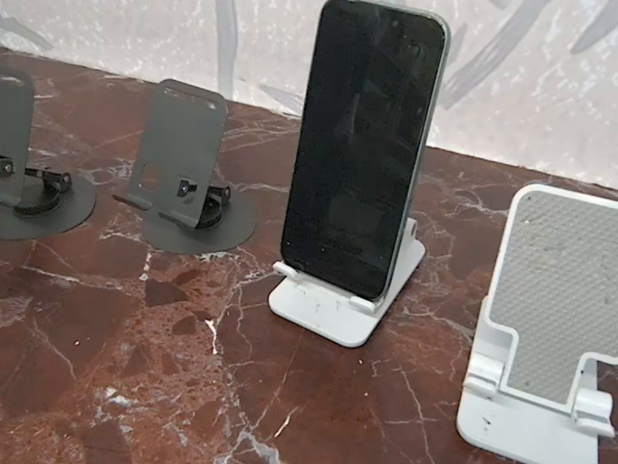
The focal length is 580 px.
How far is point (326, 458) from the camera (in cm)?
28.3
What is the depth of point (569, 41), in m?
0.49
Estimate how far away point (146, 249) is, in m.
0.40
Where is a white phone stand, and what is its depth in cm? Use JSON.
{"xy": [347, 314], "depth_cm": 34.6}
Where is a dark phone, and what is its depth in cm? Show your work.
Location: (361, 149)
Edge pixels: (300, 135), (419, 161)
Apparent size = √((419 − 300)² + (161 − 135)²) = 122 px
Actual size ≈ 6.8 cm
Depth = focal length × actual size / apparent size = 580 × 6.8 / 122 = 32.3 cm
